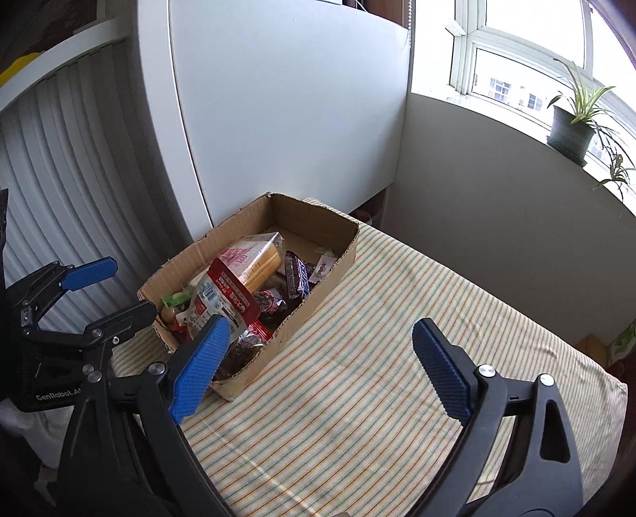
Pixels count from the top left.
* **depth to the white panel at pixel [286, 111] (centimetres):** 32.4
* **straight-line distance the white panel at pixel [286, 111] to the striped cloth at pixel [397, 358] (centimetres):** 36.8
* **closer to camera (pixel [323, 226] vs the striped cloth at pixel [397, 358]):** striped cloth at pixel [397, 358]
* **closer: pixel [266, 428] or pixel [242, 175]:** pixel [266, 428]
* **pixel [202, 91] camera range (centimetres):** 21.8
* **pixel [295, 373] observed depth (centimetres):** 23.6
* **greater camera distance (pixel [436, 231], pixel [351, 424]):** pixel [436, 231]
